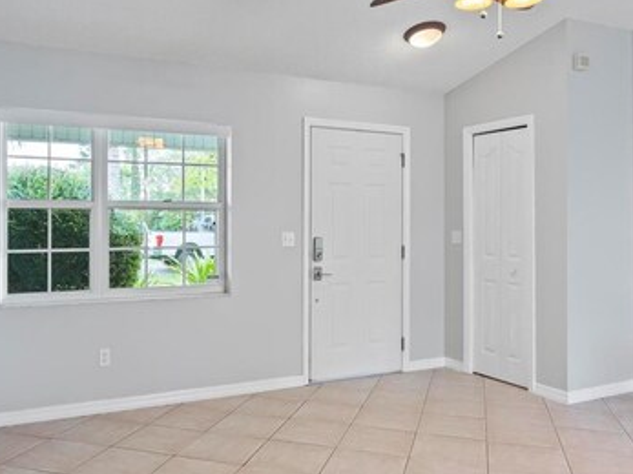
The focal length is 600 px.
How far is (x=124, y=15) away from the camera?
3473 mm

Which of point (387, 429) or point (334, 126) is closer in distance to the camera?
point (387, 429)

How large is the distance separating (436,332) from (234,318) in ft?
6.25

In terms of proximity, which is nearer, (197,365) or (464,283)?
(197,365)

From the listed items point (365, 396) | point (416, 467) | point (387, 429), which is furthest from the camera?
point (365, 396)

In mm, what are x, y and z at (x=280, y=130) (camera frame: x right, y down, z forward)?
(-286, -814, 4526)

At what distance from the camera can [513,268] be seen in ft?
15.6

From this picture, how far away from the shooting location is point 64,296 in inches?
151

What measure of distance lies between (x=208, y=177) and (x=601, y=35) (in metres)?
3.03

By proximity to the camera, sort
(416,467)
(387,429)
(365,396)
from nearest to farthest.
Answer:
(416,467) < (387,429) < (365,396)

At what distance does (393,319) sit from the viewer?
16.8 ft

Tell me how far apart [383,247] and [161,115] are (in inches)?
83.1

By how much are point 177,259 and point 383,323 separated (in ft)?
6.02

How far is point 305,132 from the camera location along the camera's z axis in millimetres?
4628

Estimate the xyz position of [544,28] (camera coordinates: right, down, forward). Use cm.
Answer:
(161, -149, 438)

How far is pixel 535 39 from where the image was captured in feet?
14.8

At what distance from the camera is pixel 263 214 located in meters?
4.47

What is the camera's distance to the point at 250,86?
14.4 feet

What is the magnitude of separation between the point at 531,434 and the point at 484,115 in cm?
248

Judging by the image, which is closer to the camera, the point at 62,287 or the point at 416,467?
the point at 416,467

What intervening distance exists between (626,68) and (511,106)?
855 mm

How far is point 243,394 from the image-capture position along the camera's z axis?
4399mm

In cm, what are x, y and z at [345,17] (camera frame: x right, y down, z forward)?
(18, -141, 383)
